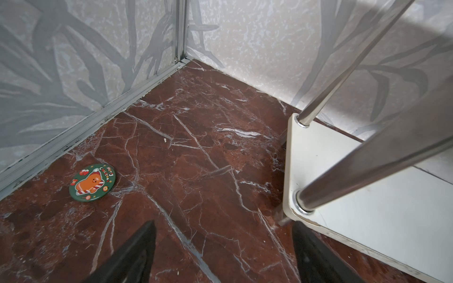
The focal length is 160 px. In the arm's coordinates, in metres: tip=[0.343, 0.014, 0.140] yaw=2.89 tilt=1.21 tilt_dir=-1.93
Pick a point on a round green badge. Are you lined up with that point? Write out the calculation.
Round green badge: pixel (92, 182)
Spot straight below the gripper: (194, 264)
Gap right in the picture ≈ -0.142 m
Gap up in the picture ≈ 0.077 m
Picture right, in the arm's axes = (cos(yaw), sin(yaw)) = (cos(2.89), sin(2.89)) = (-0.969, 0.249)
Picture up, in the arm's axes = (-sin(yaw), cos(yaw)) = (-0.249, -0.969)
Move = gap right × picture right + gap up × picture up = -0.142 × (-0.969, 0.249) + 0.077 × (-0.249, -0.969) = (0.118, -0.110) m
New position = tip + move = (0.343, 0.014) + (0.118, -0.110) = (0.461, -0.096) m
Length of the move = √(0.118² + (-0.110)²) = 0.161 m
Lined up (within 0.02 m)? 0.161 ≥ 0.02, so no
